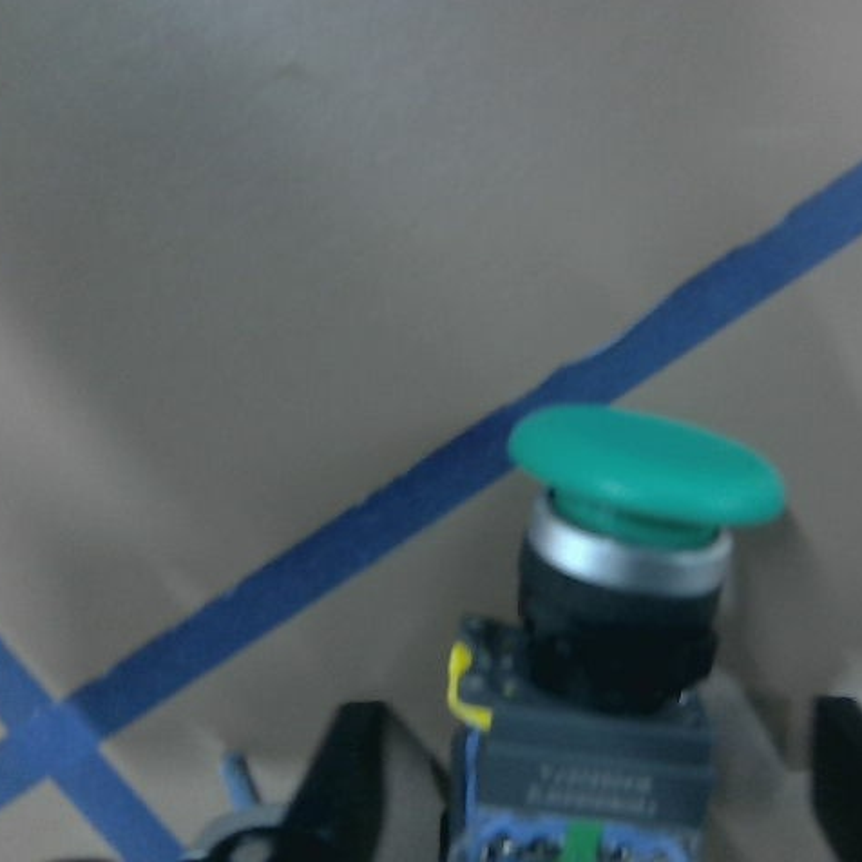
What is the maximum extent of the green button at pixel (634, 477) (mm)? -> 37 mm
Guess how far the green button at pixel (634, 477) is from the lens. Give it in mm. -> 103 mm
